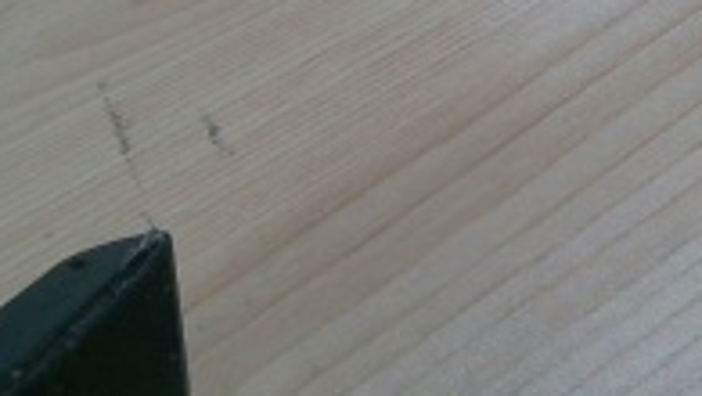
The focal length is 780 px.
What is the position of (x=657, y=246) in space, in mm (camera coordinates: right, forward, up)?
(58, 140, -9)

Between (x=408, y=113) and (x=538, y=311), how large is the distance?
58mm

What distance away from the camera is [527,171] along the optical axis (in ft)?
0.520

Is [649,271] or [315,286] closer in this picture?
[649,271]

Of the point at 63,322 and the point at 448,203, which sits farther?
the point at 448,203

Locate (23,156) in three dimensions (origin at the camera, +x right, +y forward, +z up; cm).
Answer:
(-8.1, 20.8, 1.0)

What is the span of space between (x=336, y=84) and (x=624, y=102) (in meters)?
0.068

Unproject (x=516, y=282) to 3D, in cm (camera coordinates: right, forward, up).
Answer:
(3.2, 14.5, -1.6)

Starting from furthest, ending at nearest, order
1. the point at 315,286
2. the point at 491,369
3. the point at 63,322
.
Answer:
the point at 315,286
the point at 491,369
the point at 63,322

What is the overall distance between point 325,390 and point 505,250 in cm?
4.3

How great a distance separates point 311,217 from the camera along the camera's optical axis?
6.65 inches

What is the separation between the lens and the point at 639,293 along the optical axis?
0.447ft

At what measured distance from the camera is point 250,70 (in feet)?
0.659

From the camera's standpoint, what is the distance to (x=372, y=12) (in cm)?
20.0

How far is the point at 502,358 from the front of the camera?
0.138 metres

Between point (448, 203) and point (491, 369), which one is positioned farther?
point (448, 203)

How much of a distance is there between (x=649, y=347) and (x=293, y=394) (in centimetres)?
6.6

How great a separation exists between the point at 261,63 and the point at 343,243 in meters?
0.062

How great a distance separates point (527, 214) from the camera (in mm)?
153

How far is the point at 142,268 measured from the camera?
9.1 cm

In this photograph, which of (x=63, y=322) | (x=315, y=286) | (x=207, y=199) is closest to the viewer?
(x=63, y=322)

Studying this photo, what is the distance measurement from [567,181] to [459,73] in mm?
40

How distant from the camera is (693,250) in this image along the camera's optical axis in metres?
0.138
